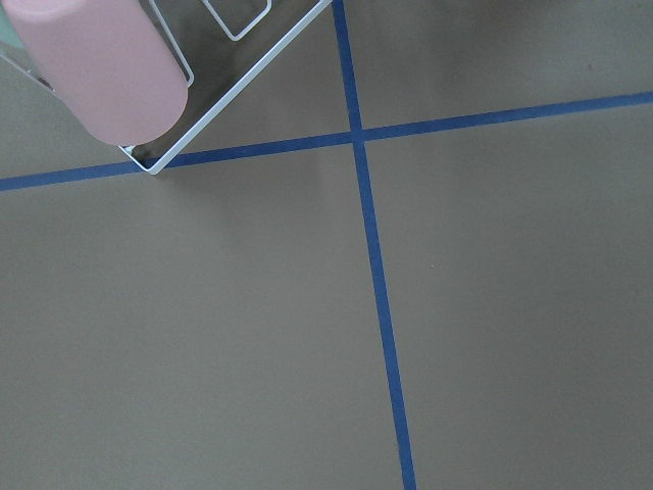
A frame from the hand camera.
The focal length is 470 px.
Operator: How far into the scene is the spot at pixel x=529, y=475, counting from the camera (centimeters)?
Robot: About 38.2 cm from the camera.
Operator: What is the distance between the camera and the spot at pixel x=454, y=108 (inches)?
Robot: 15.7 in or so.
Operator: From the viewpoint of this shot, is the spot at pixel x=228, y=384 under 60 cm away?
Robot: yes
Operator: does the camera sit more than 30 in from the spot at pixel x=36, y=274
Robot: no
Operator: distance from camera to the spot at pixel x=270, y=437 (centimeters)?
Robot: Looks like 38.1 cm.
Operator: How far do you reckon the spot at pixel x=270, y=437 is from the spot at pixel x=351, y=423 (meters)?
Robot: 0.066 m or so.
